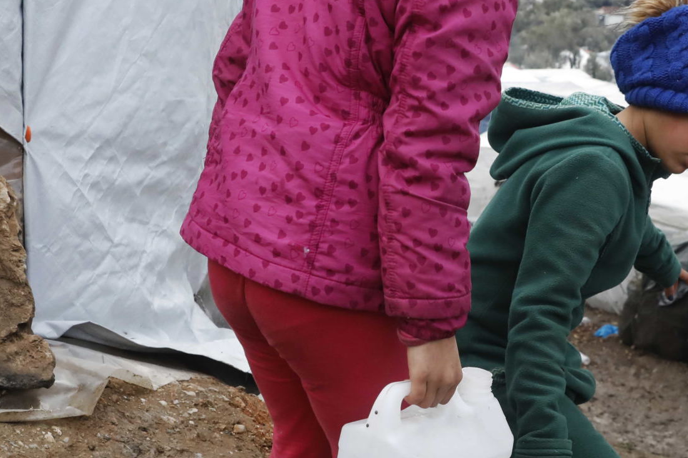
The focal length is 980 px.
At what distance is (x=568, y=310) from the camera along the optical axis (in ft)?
5.94

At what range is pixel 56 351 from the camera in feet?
12.3

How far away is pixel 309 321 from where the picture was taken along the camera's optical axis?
152cm

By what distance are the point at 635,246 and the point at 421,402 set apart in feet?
2.38

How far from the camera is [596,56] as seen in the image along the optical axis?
77.8 ft

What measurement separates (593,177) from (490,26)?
518mm

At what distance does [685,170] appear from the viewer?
196 cm

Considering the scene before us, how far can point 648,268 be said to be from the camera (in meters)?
2.35

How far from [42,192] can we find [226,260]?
8.35 feet

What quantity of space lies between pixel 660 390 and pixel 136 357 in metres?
6.02

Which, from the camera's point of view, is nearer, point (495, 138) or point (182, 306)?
point (495, 138)

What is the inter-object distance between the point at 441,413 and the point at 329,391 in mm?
184

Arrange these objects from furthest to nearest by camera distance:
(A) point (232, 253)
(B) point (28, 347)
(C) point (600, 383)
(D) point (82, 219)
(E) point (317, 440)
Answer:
(C) point (600, 383) → (D) point (82, 219) → (B) point (28, 347) → (E) point (317, 440) → (A) point (232, 253)

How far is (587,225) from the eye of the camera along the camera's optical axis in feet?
5.91

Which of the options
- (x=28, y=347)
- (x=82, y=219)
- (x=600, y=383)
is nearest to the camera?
(x=28, y=347)

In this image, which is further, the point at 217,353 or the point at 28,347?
the point at 217,353

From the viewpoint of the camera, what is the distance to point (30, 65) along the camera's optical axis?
386cm

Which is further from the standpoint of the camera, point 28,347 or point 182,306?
point 182,306

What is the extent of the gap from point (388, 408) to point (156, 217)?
297 cm

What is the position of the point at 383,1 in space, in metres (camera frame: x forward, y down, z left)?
(1.42, -0.32, -0.06)

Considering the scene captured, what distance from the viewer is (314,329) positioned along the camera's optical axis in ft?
5.01

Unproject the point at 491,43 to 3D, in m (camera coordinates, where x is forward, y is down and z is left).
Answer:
(1.43, -0.27, -0.22)

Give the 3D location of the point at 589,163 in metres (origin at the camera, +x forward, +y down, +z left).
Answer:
(1.83, -0.13, -0.47)
